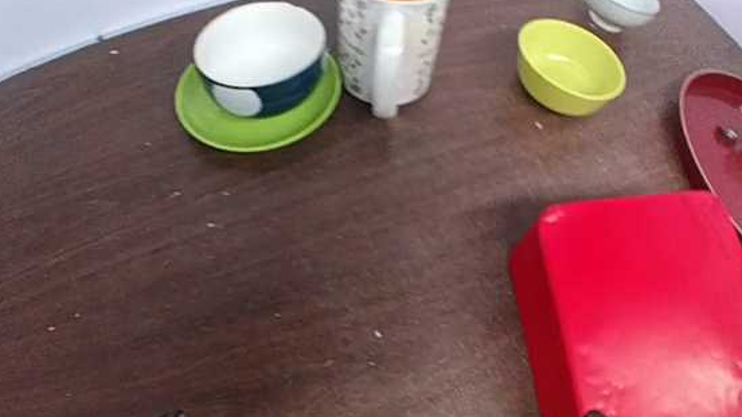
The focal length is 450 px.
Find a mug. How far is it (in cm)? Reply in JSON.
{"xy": [386, 61], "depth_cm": 30.5}
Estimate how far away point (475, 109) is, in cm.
41.5
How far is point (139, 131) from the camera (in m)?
0.379
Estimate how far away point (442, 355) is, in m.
0.300
